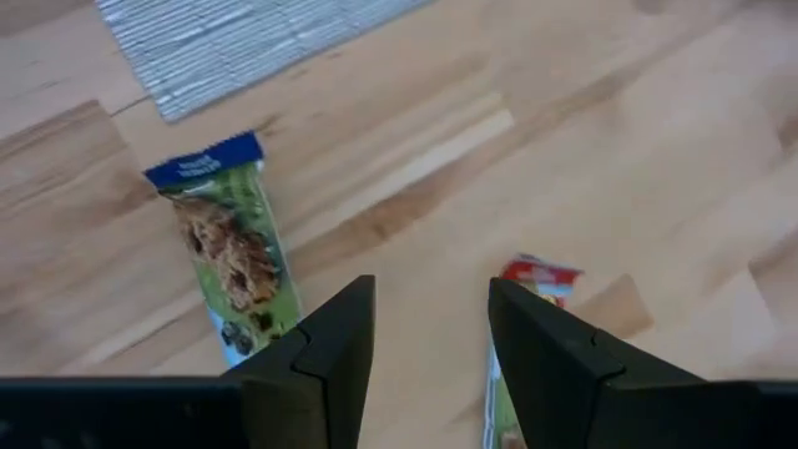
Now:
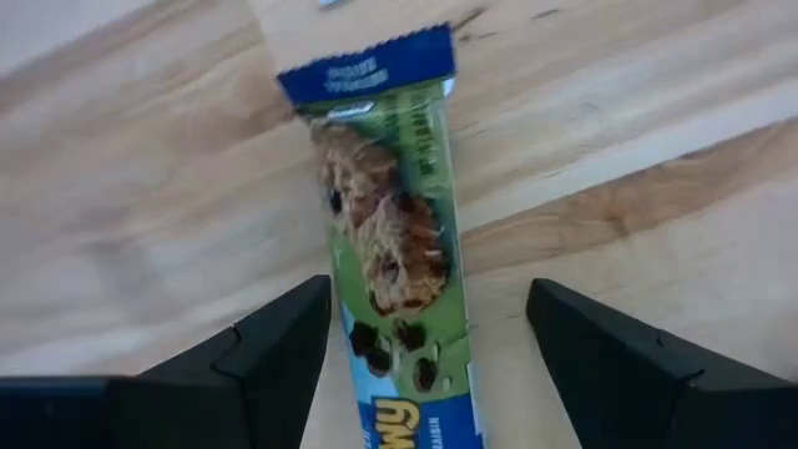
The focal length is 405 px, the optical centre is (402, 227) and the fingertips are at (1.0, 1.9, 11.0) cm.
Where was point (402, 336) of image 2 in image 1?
[256, 323]
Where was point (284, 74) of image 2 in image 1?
[148, 170]
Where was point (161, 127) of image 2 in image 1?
[46, 216]
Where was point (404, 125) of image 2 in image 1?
[236, 192]
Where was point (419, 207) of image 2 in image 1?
[254, 240]
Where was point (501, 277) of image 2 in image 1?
[316, 276]
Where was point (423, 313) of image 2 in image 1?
[268, 305]
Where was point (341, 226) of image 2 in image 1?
[203, 260]
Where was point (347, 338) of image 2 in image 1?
[219, 336]
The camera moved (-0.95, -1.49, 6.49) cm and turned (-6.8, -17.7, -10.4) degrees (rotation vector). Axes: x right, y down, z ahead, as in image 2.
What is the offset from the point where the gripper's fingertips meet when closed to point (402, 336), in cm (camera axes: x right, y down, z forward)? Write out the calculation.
Same point in image 1: (256, 323)
Lens distortion: small
Without the rotation = (256, 323) rotated by (6.8, 17.7, 10.4) degrees = (378, 254)
Disparity in y = 254 − 336 = -82 px
Pixels from centre = 254 − 227 = 27 px
Depth = (focal length × move down − pixels from centre × move ahead) ÷ disparity = (405 × (-1.49) − 27 × 6.49) ÷ (-82) = (-603.45 − 175.23) ÷ (-82) = -778.68 ÷ (-82) = 9.5 cm
Right of the camera = (x − centre x) × depth ÷ focal length = (402 − 402) × 9.5 ÷ 405 = 0.0 cm
Down from the camera = (y − centre y) × depth ÷ focal length = (336 − 227) × 9.5 ÷ 405 = 2.6 cm
Offset = (right, down, depth) − fingertips = (0.0, 2.6, 9.5) − (1.0, 1.9, 11.0) = (-1.0, 0.7, -1.5) cm
Is that point where the fingertips would close? yes
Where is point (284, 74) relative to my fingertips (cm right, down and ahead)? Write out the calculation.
Same point in image 1: (148, 170)
Lens distortion: small, but there's too little parallax to triangulate reliably
Depth by eye ≈ 9.2 cm
Right of the camera = (x − centre x) × depth ÷ focal length = (284 − 402) × 9.2 ÷ 405 = -2.7 cm
Down from the camera = (y − centre y) × depth ÷ focal length = (74 − 227) × 9.2 ÷ 405 = -3.5 cm
Offset = (right, down, depth) − fingertips = (-2.7, -3.5, 9.2) − (1.0, 1.9, 11.0) = (-3.7, -5.4, -1.8) cm
Is that point where the fingertips would close? no
